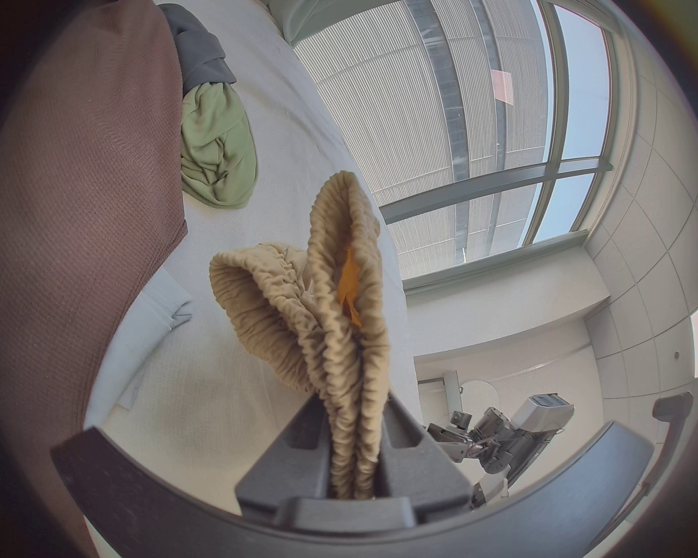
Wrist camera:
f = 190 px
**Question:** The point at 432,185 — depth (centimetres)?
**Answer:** 132.7

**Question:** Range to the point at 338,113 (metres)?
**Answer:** 0.867

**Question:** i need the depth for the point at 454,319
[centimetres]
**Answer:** 189.2

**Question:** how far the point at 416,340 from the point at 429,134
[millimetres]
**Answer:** 1923

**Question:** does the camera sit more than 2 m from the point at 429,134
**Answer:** nope

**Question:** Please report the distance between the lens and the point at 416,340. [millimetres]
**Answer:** 1980

